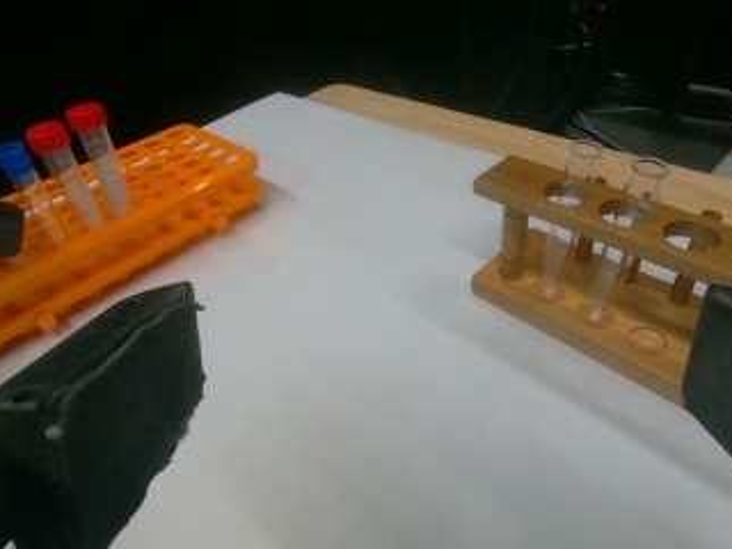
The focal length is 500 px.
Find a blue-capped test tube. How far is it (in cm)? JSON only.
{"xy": [12, 156], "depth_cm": 28.3}
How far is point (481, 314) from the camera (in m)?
0.31
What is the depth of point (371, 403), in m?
0.27
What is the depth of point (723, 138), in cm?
165.7
